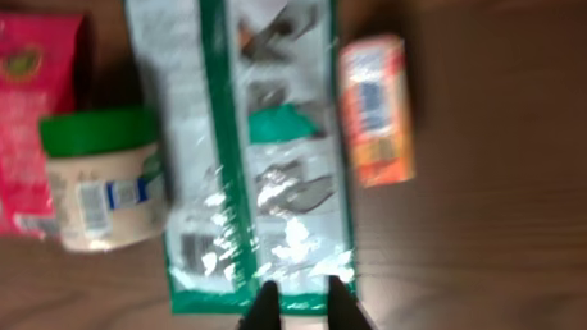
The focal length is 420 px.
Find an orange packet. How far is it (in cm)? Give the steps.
Location: (372, 60)
Edge pixels: (370, 38), (382, 182)
Apparent span = √((382 - 370)² + (182 - 38)²) = 144 px
Actual span ≈ 7.3 cm
Distance from the camera = focal length × actual span / apparent span = 420 × 7.3 / 144 = 21.3 cm
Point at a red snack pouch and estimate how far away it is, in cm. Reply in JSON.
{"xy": [5, 53], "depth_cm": 27.4}
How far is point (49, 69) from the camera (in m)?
0.27
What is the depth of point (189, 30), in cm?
25.7
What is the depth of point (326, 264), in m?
0.28
